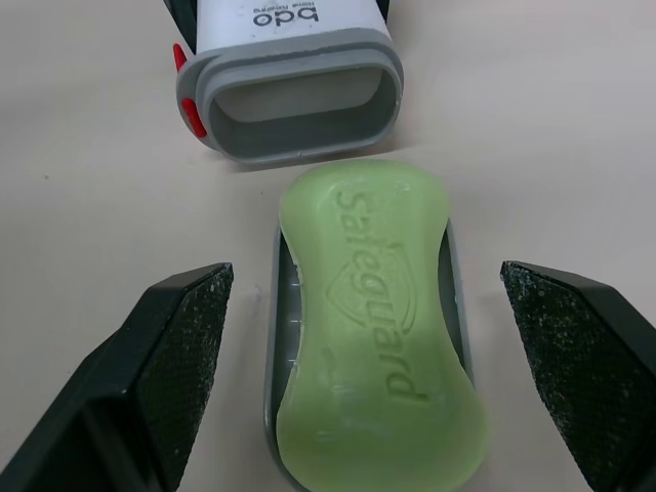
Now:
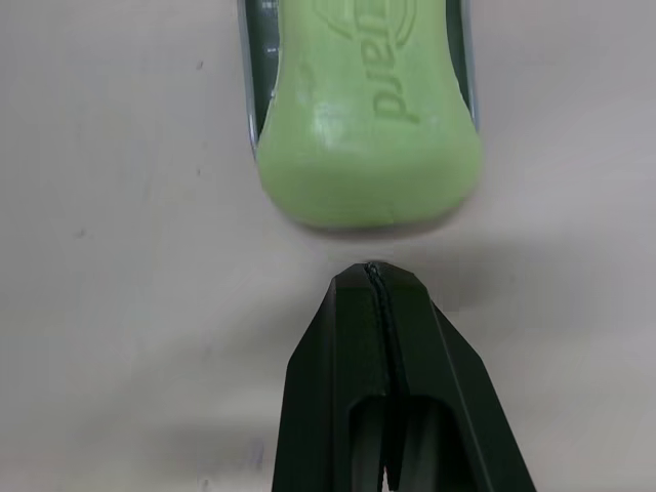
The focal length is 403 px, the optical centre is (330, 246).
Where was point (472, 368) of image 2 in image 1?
on the gripper
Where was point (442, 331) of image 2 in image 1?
on the gripper
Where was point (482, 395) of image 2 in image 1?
on the gripper
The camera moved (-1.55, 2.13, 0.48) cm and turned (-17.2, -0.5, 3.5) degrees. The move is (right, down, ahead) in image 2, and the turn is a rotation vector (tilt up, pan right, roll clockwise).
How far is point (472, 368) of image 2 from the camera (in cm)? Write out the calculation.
Match in image 1: it moves with the camera, so can't triangulate
Depth ≈ 6.5 cm
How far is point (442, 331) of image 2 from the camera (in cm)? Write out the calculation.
Match in image 1: it moves with the camera, so can't triangulate
Depth ≈ 7.0 cm
